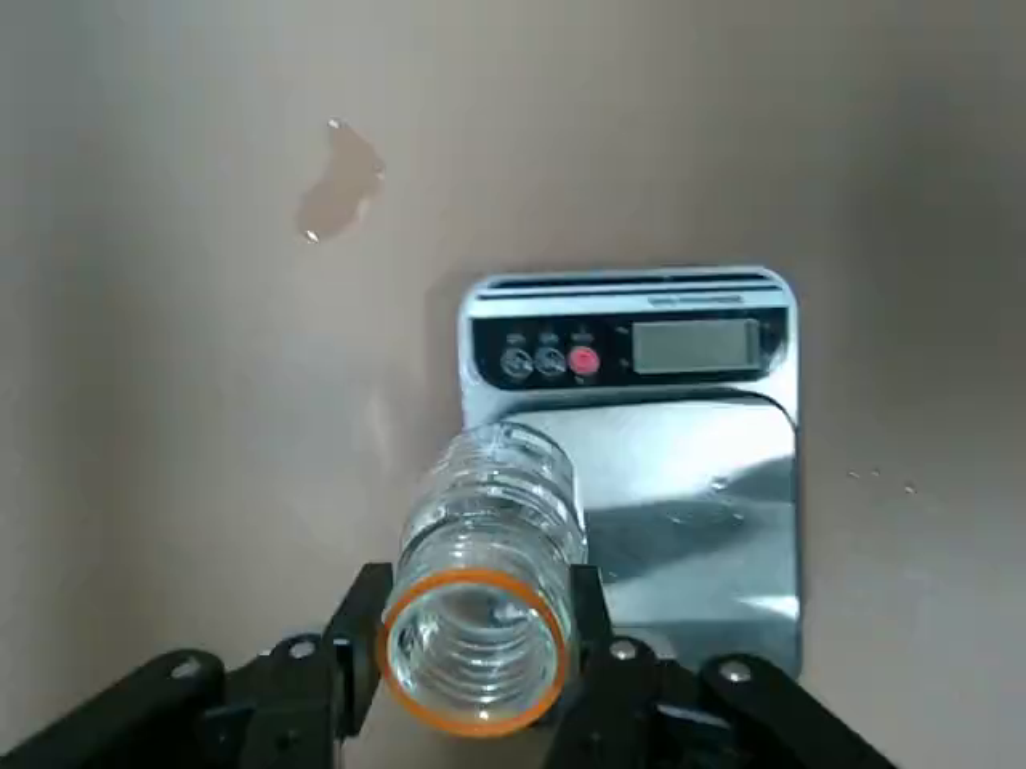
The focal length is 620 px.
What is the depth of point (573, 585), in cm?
14.0
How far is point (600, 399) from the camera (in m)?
0.271
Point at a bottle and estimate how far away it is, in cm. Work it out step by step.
Position in the image: (489, 529)
Edges: (395, 567), (570, 588)
Apparent size = sqrt((570 - 395)^2 + (588 - 567)^2) = 176 px
True size: about 3.9 cm
Depth = focal length * true size / apparent size = 620 * 3.9 / 176 = 13.7 cm
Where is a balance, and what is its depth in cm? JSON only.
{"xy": [706, 495], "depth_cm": 27.6}
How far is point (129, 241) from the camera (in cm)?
28.0
